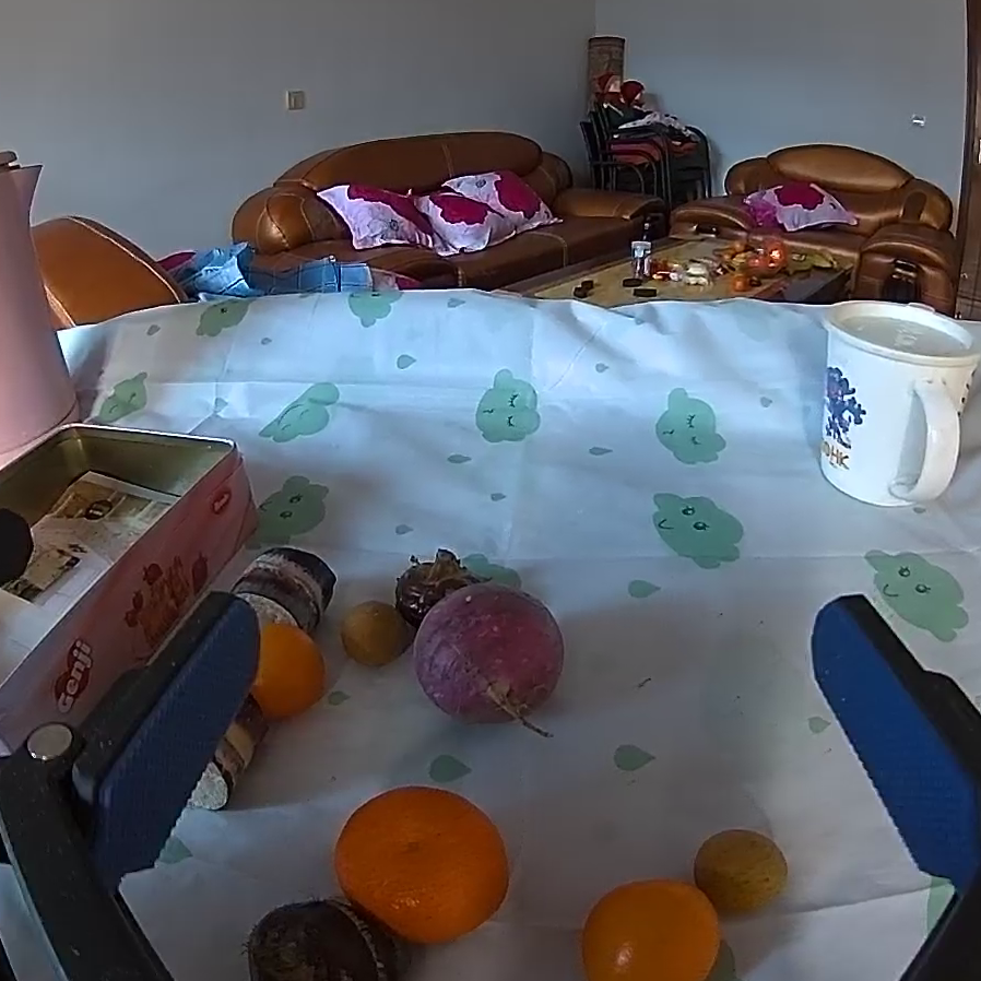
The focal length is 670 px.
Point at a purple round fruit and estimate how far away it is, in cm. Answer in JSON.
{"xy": [492, 642], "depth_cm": 20.9}
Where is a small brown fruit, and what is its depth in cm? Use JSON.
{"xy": [741, 869], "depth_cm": 14.9}
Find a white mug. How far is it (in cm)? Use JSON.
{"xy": [898, 376], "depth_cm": 30.9}
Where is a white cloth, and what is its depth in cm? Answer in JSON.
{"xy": [534, 439], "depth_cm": 42.8}
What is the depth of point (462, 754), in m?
0.212
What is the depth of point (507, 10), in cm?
361.8
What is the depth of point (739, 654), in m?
0.250
